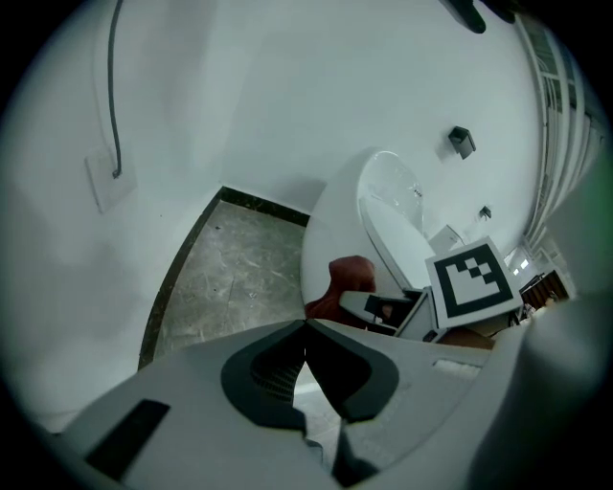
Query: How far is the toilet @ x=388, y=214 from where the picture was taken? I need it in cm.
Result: Approximately 36.4cm.
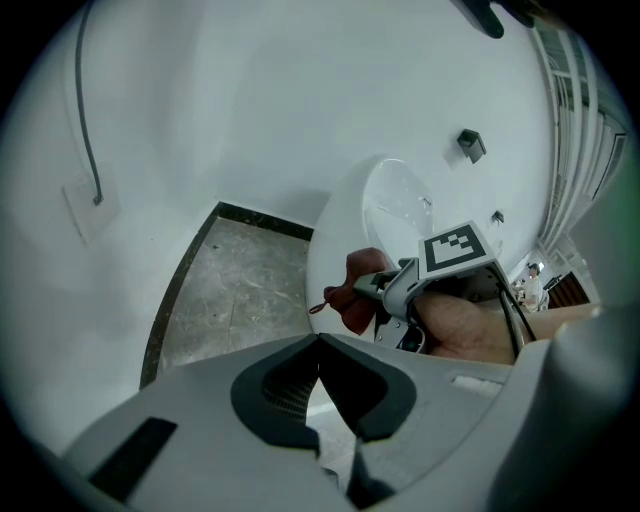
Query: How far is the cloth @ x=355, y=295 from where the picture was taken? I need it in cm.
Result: Approximately 23.8cm.
